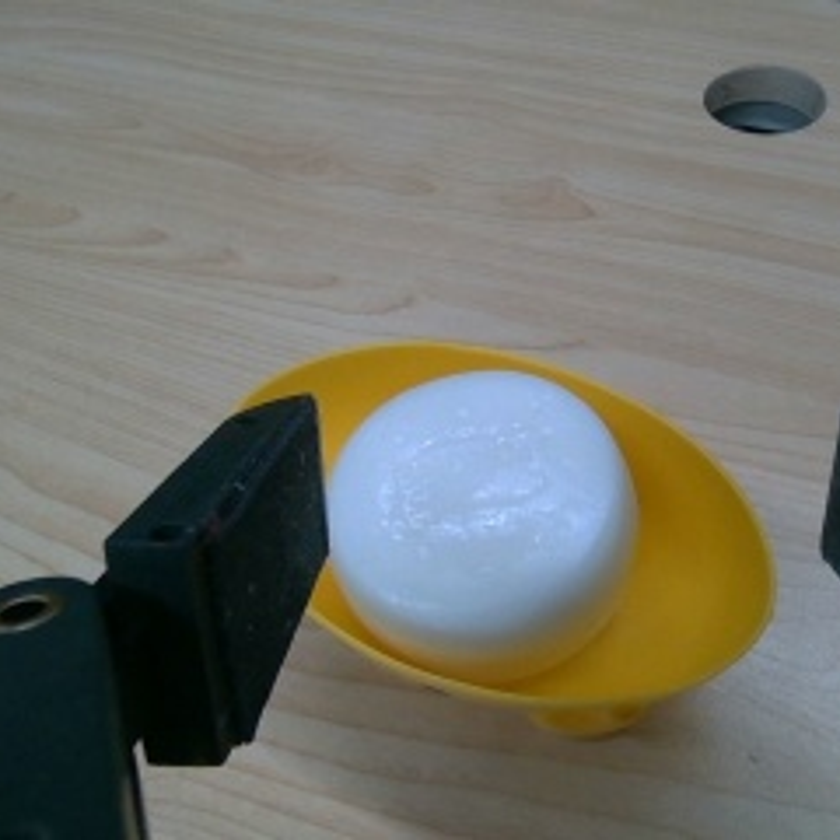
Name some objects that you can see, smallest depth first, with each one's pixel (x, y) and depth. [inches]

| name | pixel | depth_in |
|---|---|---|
| white egg | [481, 523] | 5.9 |
| yellow plastic egg cup | [701, 586] | 6.2 |

